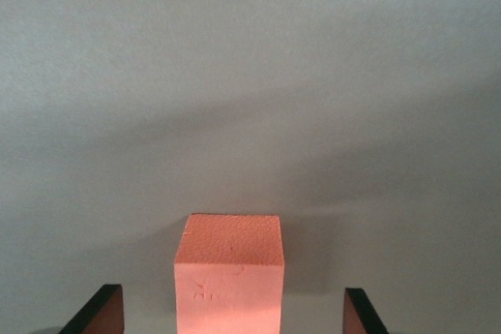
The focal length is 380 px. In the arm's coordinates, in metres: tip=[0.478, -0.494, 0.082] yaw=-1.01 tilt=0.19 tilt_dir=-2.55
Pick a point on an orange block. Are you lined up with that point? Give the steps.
Orange block: pixel (230, 283)
Where the gripper would land: (236, 274)
Offset right in the picture ≈ -0.003 m
Offset up in the picture ≈ -0.005 m
Picture right, in the arm's axes = (cos(yaw), sin(yaw)) = (cos(-1.01), sin(-1.01)) = (0.532, -0.847)
Picture up, in the arm's axes = (-sin(yaw), cos(yaw)) = (0.847, 0.532)
Move = offset right * picture right + offset up * picture up = -0.003 * (0.532, -0.847) + (-0.005) * (0.847, 0.532) = (-0.006, 0.000) m
Goal = tip + move = (0.478, -0.494) + (-0.006, 0.000) = (0.472, -0.494) m
Length of the move = sqrt((-0.006)^2 + 0.000^2) = 0.006 m
Lined up (within 0.02 m)? 0.006 < 0.02, so yes
